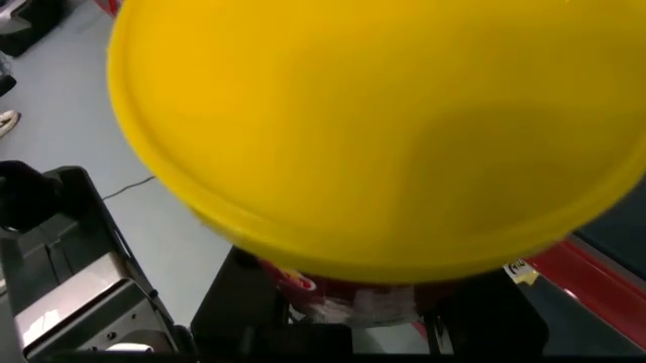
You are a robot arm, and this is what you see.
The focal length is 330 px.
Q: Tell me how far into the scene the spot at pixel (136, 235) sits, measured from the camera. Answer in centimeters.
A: 135.5 centimeters
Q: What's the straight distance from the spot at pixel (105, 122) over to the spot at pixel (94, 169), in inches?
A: 10.6 inches
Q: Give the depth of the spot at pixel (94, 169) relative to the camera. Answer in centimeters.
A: 154.4 centimeters
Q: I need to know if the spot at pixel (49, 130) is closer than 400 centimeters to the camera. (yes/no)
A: yes
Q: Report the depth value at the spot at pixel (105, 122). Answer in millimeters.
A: 1657 millimeters
